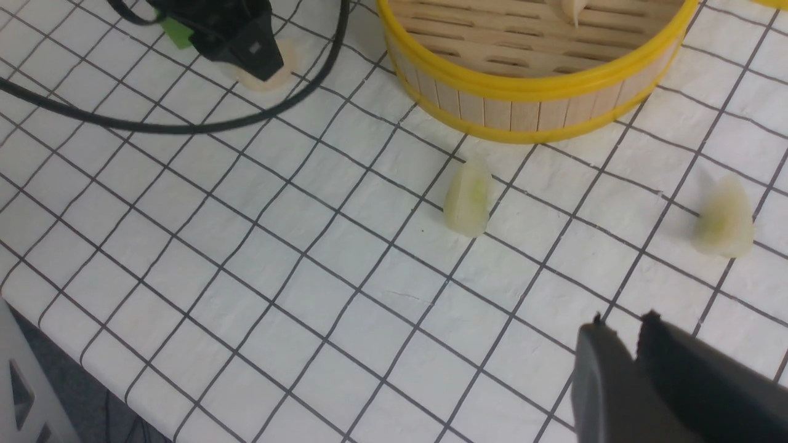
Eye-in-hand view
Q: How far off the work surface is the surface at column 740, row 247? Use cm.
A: 1.8
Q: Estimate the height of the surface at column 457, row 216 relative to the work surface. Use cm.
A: 2.4
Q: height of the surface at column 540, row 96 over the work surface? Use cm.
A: 5.7
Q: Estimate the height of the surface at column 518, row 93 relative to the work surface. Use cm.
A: 6.0
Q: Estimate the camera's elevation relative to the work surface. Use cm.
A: 36.0
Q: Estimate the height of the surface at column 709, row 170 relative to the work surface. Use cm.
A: 0.0
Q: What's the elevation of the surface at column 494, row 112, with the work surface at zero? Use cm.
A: 3.4
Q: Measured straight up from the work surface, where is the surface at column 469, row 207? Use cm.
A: 2.3
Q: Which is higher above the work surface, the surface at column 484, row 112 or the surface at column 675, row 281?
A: surface at column 484, row 112
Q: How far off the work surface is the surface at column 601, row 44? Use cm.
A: 2.5
